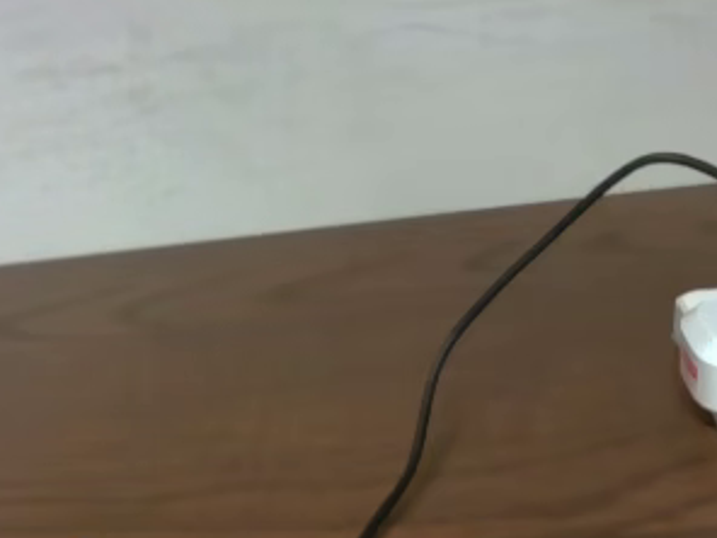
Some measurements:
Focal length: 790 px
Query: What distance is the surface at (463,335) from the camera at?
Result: Depth: 0.458 m.
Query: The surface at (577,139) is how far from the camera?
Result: Roughly 0.587 m from the viewpoint.
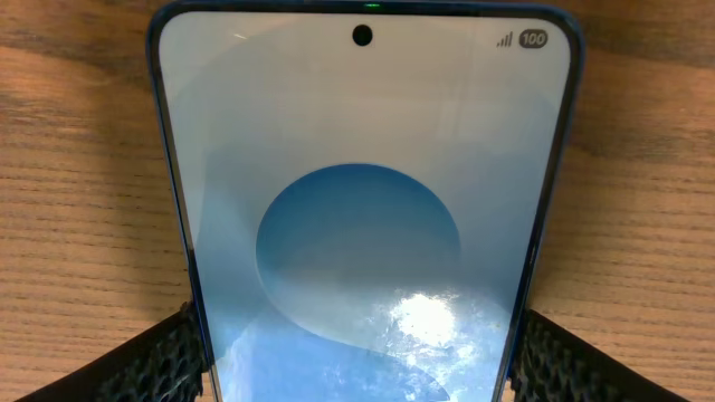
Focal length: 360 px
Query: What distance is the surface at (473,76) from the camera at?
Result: Depth: 0.061 m.
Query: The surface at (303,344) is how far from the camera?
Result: Roughly 0.086 m from the viewpoint.
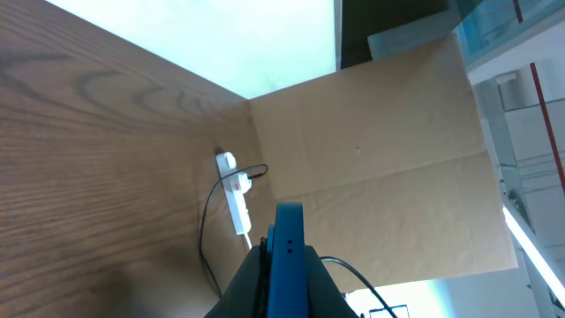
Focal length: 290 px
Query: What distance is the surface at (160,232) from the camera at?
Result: Depth: 0.444 m.
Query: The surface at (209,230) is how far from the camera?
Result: Roughly 0.596 m from the viewpoint.
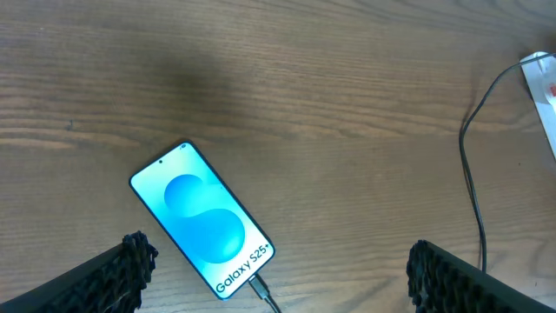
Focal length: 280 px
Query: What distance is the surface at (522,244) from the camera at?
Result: Depth: 0.414 m.
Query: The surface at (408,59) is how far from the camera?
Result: Roughly 0.444 m from the viewpoint.
